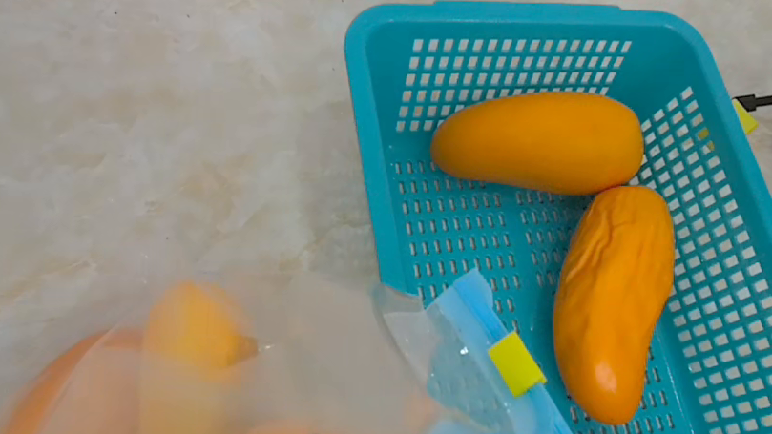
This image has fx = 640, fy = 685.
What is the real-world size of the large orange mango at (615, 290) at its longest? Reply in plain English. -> From one end to the other, the large orange mango at (615, 290) is roughly 0.146 meters.
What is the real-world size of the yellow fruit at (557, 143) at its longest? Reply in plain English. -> From one end to the other, the yellow fruit at (557, 143) is roughly 0.146 meters.
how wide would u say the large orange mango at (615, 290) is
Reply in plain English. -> To fit around the large orange mango at (615, 290), the fingers should spread 0.067 meters.
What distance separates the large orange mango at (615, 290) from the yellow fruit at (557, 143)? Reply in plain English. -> Straight-line distance, the large orange mango at (615, 290) to the yellow fruit at (557, 143): 0.097 meters.
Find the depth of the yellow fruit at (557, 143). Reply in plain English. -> The camera is separated from the yellow fruit at (557, 143) by 0.425 meters.
